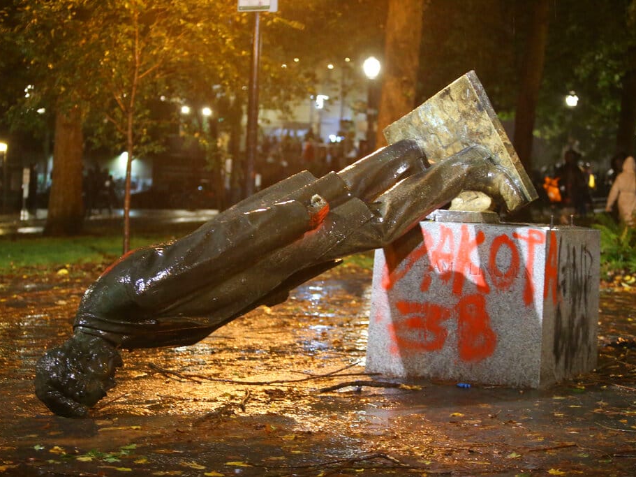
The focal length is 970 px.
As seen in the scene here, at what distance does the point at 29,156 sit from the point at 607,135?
3539cm

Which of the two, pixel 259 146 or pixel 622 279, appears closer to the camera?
pixel 622 279

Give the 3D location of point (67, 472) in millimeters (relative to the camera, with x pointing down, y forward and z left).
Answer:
(1178, 4880, 1263)

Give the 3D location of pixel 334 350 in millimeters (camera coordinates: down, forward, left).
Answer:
(1039, 8988, -148)

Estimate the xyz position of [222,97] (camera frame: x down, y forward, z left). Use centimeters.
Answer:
(-399, 2745, 270)

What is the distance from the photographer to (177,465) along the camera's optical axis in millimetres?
5072

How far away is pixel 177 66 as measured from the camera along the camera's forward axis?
1899 cm

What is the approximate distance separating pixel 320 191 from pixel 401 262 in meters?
1.55

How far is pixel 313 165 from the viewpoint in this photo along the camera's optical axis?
40033 mm

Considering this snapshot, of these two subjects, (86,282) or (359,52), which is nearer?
(86,282)

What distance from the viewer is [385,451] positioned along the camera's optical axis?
549cm

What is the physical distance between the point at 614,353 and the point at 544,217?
25.6 metres

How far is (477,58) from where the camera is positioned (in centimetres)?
3252

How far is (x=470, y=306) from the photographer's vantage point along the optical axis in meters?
7.44

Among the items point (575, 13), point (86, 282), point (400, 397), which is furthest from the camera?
point (575, 13)

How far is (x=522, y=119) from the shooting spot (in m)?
27.4

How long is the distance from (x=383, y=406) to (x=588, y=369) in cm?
227

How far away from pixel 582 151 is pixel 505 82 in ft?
110

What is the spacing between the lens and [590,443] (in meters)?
5.74

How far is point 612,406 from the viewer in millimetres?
6793

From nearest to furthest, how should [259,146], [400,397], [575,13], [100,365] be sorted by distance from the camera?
[100,365] < [400,397] < [575,13] < [259,146]

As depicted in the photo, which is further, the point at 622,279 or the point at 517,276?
the point at 622,279

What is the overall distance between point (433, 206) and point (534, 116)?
70.6ft
